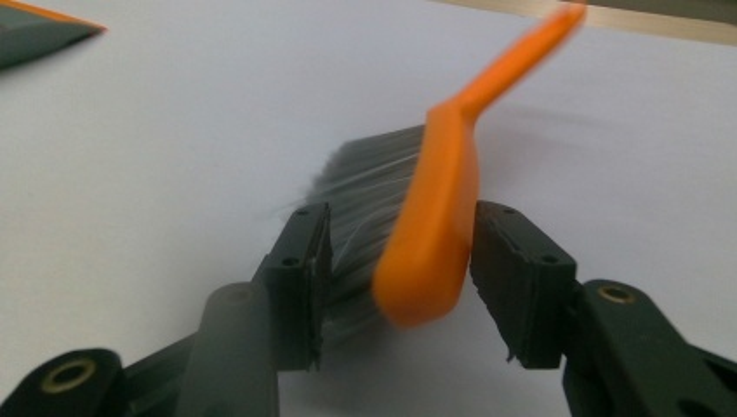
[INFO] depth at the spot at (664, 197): 19.3 cm
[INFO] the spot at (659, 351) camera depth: 5.4 cm
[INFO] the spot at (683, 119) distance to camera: 23.3 cm
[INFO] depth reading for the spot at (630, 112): 23.8 cm
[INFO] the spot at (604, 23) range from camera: 35.2 cm
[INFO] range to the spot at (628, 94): 25.0 cm
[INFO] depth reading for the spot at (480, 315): 15.3 cm
